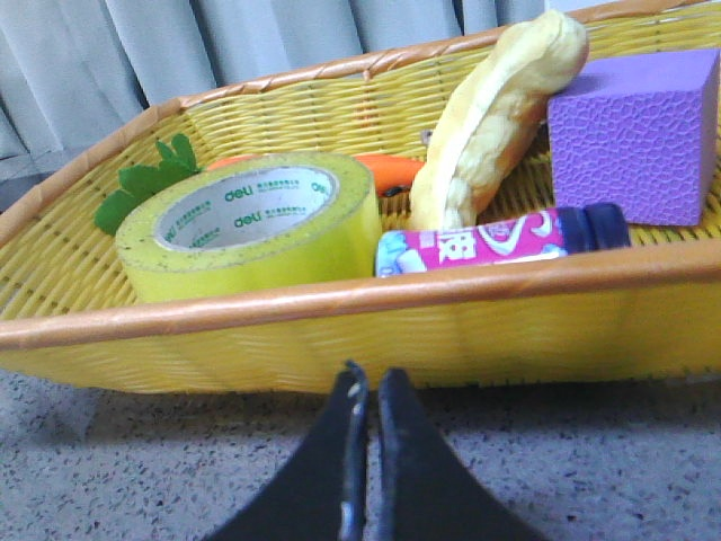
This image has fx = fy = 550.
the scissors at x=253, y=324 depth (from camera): Scissors not found.
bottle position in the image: x=496, y=241
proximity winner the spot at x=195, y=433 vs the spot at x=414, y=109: The spot at x=195, y=433.
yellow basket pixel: x=339, y=298
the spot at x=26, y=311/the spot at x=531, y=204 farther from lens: The spot at x=531, y=204.
